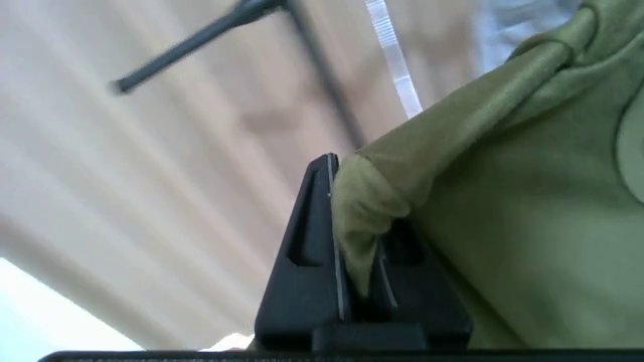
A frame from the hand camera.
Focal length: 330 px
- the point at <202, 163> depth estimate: 771 millimeters
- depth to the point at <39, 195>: 824 millimeters
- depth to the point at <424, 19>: 584 millimeters
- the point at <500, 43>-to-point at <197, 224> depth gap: 352 millimeters
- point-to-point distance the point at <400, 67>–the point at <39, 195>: 928 millimeters
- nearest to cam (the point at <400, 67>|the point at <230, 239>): the point at <400, 67>
